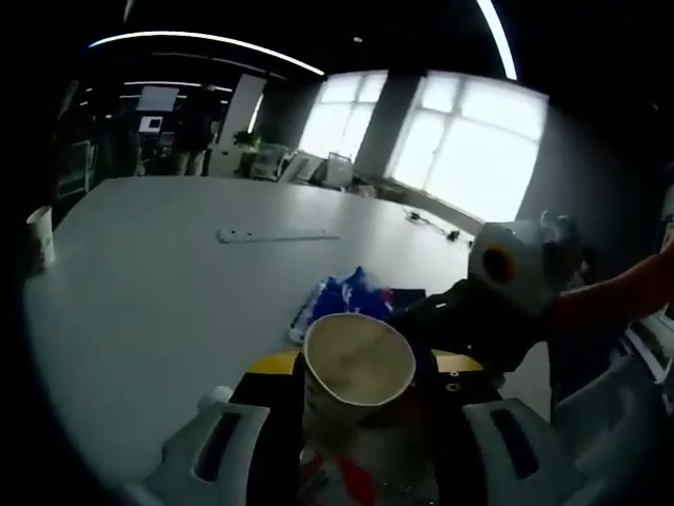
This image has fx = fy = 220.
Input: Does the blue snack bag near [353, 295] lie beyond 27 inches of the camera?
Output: No.
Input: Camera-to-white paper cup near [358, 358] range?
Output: 6.0 inches.
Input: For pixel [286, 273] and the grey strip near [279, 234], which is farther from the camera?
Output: The grey strip near [279, 234].
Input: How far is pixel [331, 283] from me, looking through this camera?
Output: 12.2 inches.
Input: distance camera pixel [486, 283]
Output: 5.8 inches.
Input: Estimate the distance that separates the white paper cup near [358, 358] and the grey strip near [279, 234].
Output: 13.9 inches.
